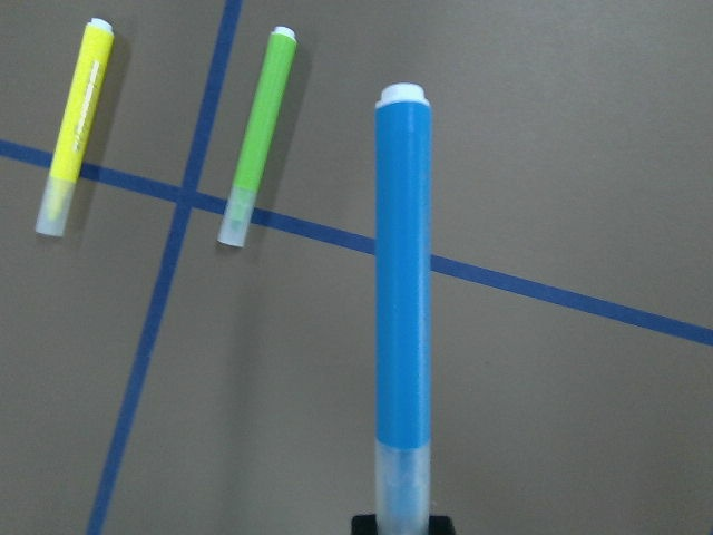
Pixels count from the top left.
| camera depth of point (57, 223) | 31.0 cm. |
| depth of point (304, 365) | 32.6 cm. |
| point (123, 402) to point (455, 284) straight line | 22.5 cm. |
